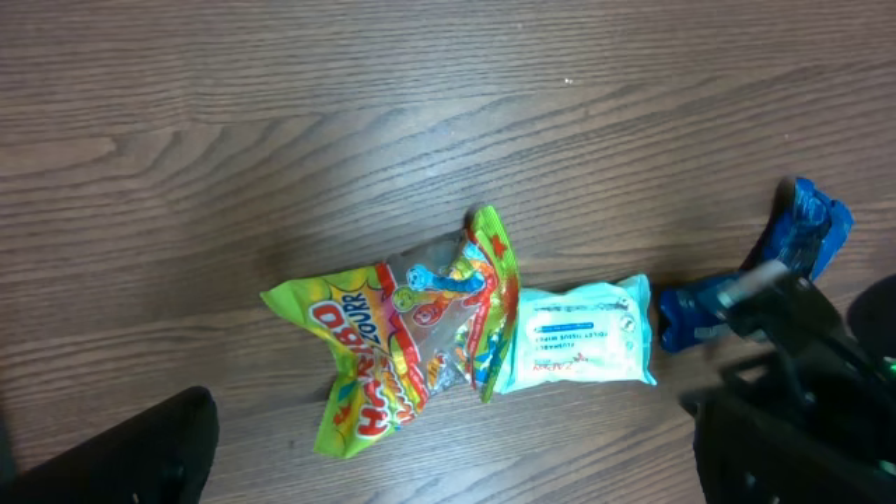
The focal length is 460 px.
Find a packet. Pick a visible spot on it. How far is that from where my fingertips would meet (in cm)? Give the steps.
Where the fingertips would meet: at (445, 414), depth ≈ 9.5 cm
Packet: at (583, 329), depth ≈ 33.4 cm
Forward = object depth - fingertip depth = 33.4 - 9.5 = 23.9 cm
Right of the fingertips ≈ 9.8 cm
Down from the fingertips ≈ 2.2 cm
Straight-line distance = sqrt(forward^2 + right^2 + down^2) = sqrt(23.9^2 + 9.8^2 + 2.2^2) = 25.9 cm
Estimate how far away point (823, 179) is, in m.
0.393
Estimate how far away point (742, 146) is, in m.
0.373
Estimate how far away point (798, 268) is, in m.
0.365
